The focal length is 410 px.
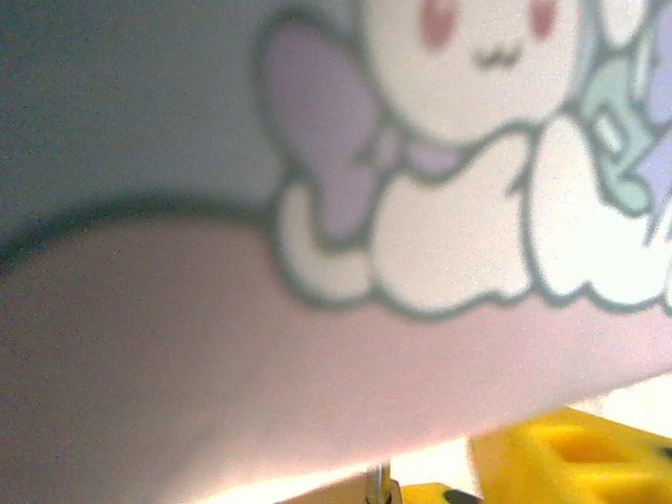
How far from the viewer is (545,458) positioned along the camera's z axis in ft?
0.197

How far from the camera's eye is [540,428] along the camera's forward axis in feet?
0.225

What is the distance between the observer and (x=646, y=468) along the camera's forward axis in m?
0.058

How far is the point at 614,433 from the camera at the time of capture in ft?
0.218

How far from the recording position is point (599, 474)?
0.188 feet

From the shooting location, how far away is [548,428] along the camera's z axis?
0.226 feet

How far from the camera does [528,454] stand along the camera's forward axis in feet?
0.201

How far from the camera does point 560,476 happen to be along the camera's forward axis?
0.056m
